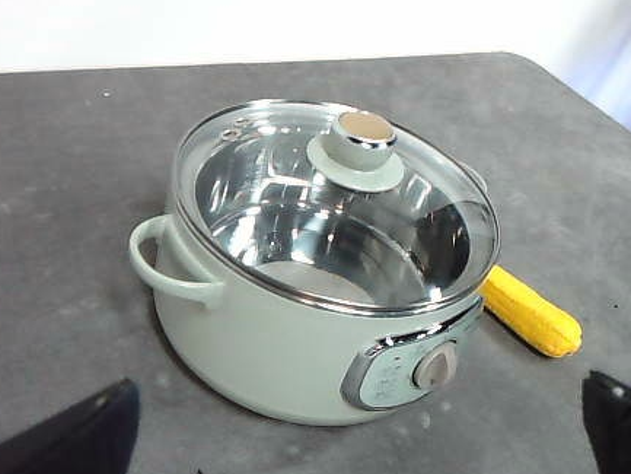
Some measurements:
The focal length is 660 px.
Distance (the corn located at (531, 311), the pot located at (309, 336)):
27 centimeters
